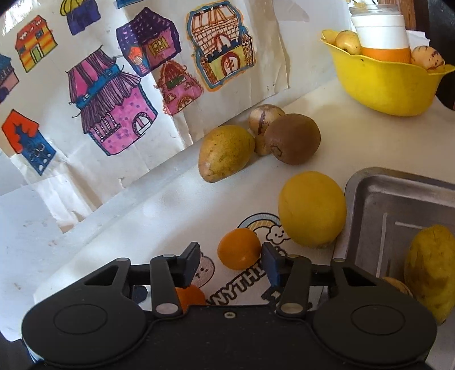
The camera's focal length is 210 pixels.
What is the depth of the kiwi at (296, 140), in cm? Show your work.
Physical size: about 5.2 cm
Endpoints: (278, 117), (309, 158)
Apparent size = sqrt((309 - 278)^2 + (158 - 117)^2) = 51 px
Distance from the camera = focal length * physical size / apparent size = 210 * 5.2 / 51 = 21.4 cm
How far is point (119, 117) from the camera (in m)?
0.187
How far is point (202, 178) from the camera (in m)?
0.254
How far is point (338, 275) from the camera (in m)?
0.071
